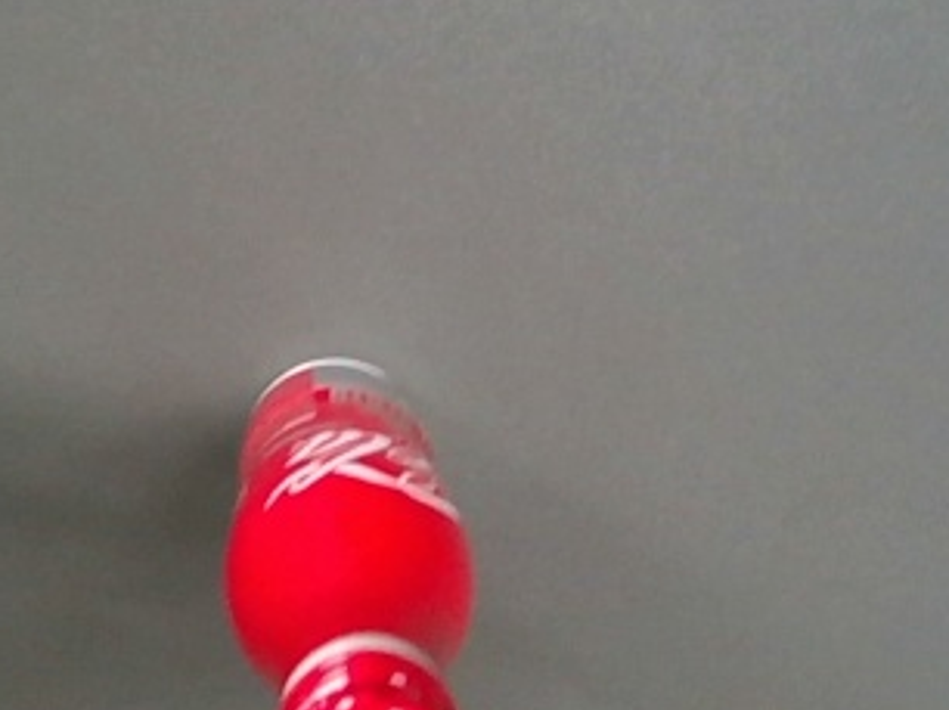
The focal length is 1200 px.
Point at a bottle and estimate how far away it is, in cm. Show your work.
Position in the image: (348, 550)
Edges: (231, 609), (469, 609)
Apparent size = 469 - 231 = 238 px
Actual size ≈ 4.5 cm
Distance from the camera = focal length · actual size / apparent size = 1200 · 4.5 / 238 = 22.7 cm
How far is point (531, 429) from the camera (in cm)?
35.3
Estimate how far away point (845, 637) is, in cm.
37.7
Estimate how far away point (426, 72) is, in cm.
33.0
